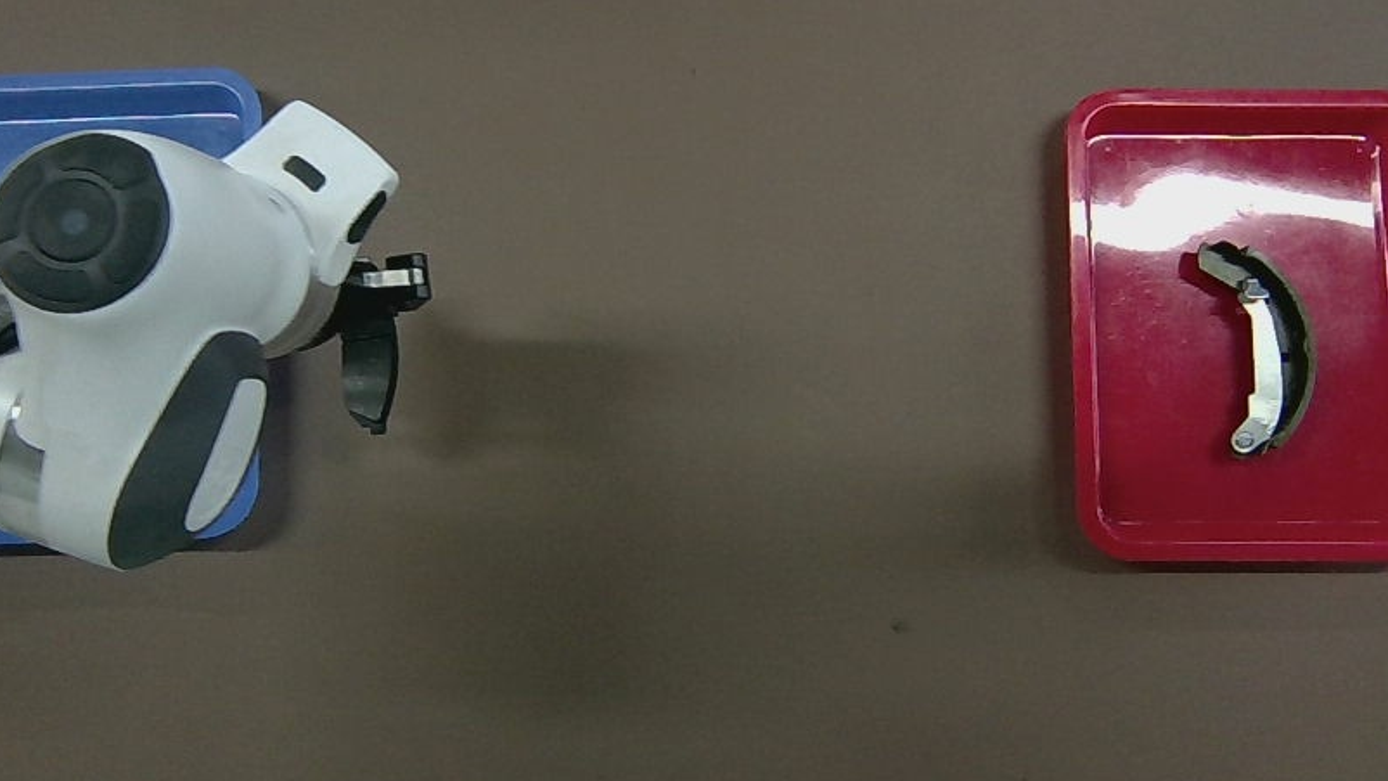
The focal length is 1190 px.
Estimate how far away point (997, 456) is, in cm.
85.0
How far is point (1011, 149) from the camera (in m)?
0.876
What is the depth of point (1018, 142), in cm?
87.6
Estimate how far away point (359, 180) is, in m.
0.585
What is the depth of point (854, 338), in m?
0.854
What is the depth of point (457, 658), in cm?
83.5
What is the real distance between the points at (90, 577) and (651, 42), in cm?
55.7
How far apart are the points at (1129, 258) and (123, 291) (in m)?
0.681
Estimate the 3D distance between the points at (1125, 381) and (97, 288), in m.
0.678
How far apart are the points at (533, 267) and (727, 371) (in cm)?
16.1
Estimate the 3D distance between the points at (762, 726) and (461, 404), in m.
0.311
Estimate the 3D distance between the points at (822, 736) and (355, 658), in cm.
33.2
